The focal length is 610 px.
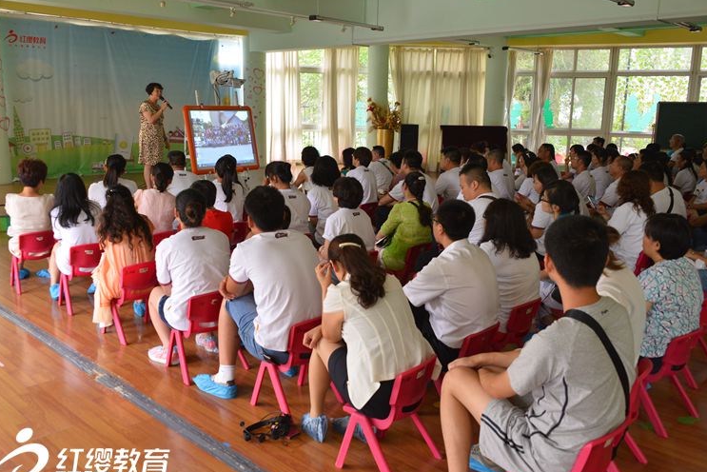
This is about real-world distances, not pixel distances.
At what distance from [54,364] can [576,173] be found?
5.90 m

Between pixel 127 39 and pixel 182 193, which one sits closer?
pixel 182 193

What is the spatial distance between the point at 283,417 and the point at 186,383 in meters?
0.75

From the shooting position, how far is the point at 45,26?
34.0 feet

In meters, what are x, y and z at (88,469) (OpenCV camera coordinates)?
(-1.14, 1.01, 2.63)

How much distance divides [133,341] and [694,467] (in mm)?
3243

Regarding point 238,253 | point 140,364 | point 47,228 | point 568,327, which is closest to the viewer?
point 568,327

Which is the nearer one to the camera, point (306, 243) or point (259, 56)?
point (306, 243)

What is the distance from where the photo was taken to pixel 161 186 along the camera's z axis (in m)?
4.70

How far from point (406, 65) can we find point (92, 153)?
7.23 metres

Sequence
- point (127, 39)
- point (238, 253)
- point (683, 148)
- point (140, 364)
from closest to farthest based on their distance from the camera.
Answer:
point (238, 253)
point (140, 364)
point (683, 148)
point (127, 39)

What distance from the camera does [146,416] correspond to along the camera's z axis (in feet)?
10.0

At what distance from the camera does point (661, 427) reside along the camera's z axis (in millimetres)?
3021

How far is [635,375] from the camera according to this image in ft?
6.54

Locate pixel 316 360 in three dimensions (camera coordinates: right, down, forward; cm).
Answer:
(-17, 56, 275)

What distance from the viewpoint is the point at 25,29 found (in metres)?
10.1

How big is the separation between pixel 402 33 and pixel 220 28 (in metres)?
4.25

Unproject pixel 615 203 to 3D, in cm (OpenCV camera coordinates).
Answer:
(266, -33, 614)

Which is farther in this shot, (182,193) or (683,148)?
(683,148)

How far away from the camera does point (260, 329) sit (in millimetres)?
2917

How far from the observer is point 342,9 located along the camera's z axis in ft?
31.4

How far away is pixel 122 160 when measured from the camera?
4999 millimetres

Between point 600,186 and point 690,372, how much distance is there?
12.4 feet
